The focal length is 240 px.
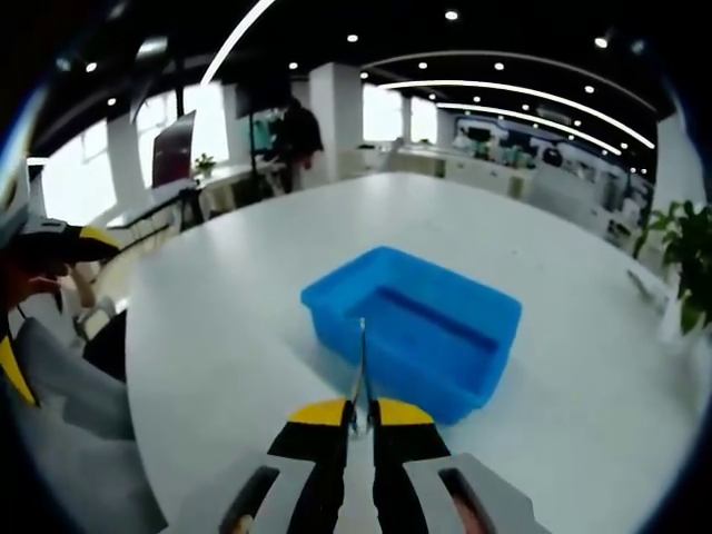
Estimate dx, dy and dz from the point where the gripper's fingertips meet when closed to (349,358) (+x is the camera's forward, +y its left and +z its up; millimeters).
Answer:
(77, 12, -5)

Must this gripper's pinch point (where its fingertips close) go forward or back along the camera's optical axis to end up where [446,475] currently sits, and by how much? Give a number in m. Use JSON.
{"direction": "back", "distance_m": 0.079}

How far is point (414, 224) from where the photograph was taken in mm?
482

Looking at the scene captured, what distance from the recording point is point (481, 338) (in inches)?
8.48

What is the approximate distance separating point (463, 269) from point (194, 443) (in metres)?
0.391

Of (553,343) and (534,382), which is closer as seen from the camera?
(534,382)

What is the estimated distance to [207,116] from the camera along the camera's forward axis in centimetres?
251.8

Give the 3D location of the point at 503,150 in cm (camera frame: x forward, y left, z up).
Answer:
(351.7, -288.1, 265.2)

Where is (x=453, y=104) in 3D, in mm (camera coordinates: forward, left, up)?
(4149, -2277, 4347)

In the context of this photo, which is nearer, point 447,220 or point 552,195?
point 447,220

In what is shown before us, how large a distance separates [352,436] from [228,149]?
443.3 centimetres

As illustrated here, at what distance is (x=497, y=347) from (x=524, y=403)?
65mm

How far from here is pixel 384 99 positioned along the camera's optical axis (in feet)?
12.622

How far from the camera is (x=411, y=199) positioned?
646 mm

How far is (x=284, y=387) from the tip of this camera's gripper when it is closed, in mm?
94

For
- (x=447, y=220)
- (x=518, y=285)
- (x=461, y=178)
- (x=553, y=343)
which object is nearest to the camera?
(x=553, y=343)

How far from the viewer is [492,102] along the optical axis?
3.360 metres

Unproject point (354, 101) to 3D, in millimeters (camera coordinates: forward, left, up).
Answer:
(2887, 79, 2839)

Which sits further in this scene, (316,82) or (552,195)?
(316,82)

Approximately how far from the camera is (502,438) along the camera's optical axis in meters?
0.131

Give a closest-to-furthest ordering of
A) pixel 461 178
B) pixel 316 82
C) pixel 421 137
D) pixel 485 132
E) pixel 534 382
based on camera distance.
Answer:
pixel 534 382, pixel 461 178, pixel 316 82, pixel 485 132, pixel 421 137

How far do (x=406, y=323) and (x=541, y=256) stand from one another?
0.362 m

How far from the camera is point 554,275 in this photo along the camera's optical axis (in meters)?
0.319

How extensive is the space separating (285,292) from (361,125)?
391.6 cm

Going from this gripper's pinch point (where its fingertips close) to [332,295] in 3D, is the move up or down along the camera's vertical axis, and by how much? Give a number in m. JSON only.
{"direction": "up", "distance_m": 0.050}

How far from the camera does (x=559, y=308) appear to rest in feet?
0.817

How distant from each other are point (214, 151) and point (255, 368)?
168.50 inches
